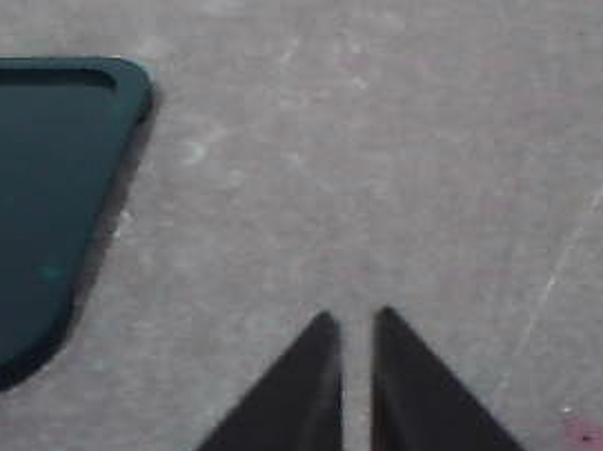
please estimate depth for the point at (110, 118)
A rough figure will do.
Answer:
Somewhere near 36 cm.
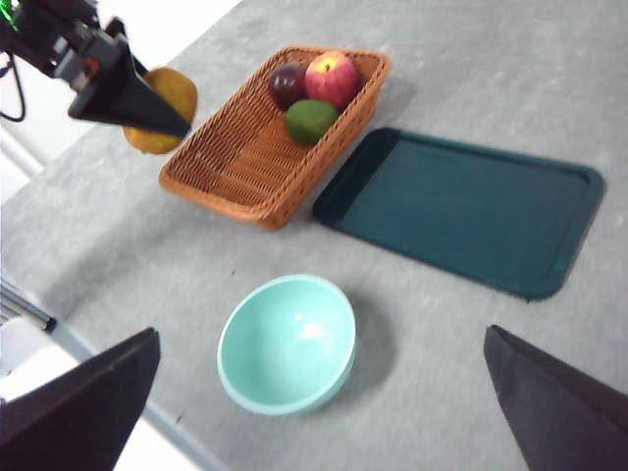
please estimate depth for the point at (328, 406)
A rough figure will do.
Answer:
Somewhere near 38 cm.
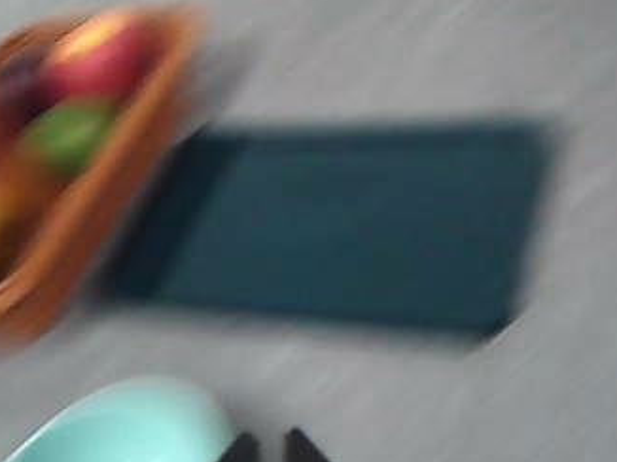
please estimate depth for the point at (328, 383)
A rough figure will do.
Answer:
Somewhere near 45 cm.
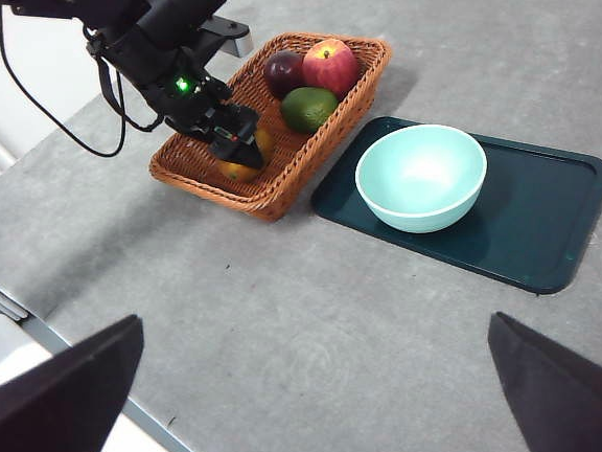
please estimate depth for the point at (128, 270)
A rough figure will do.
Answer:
Somewhere near 55 cm.
